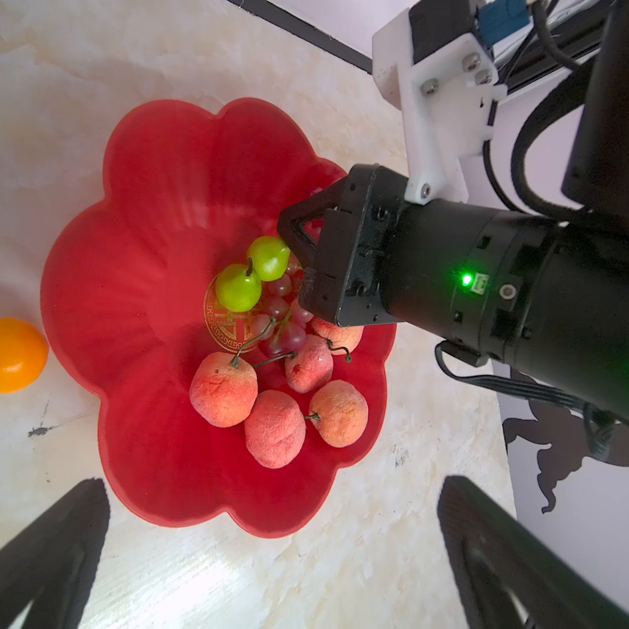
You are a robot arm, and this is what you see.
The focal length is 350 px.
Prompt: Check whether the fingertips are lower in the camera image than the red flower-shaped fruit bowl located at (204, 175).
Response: yes

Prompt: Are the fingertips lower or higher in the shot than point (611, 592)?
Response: higher

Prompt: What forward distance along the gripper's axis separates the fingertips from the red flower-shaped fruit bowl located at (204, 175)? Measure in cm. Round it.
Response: 18

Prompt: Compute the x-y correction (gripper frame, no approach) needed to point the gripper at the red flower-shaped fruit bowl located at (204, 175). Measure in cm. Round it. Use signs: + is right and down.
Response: (-4, -5)

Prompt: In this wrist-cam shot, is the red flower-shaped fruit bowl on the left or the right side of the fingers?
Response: left

